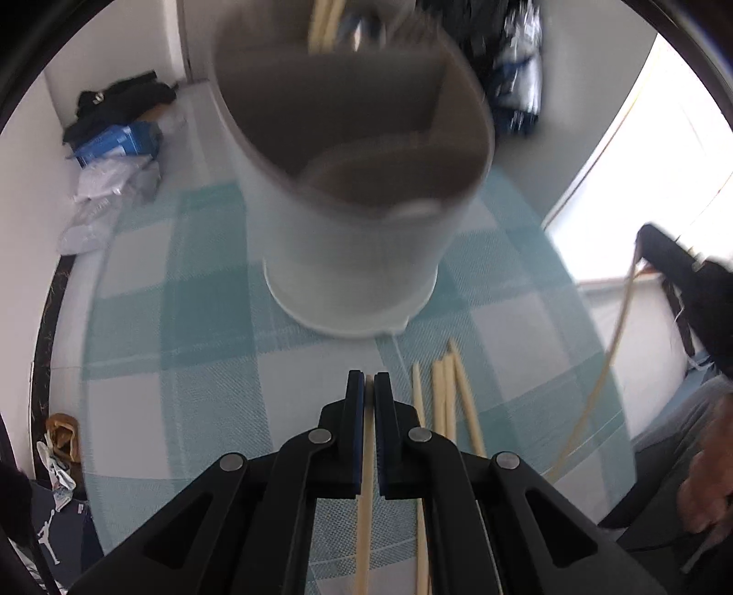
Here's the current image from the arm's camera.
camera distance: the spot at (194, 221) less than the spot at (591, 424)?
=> No
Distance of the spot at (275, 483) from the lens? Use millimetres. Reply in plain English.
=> Looks like 56 millimeters.
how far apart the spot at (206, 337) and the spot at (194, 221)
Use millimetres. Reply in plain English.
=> It's about 115 millimeters.
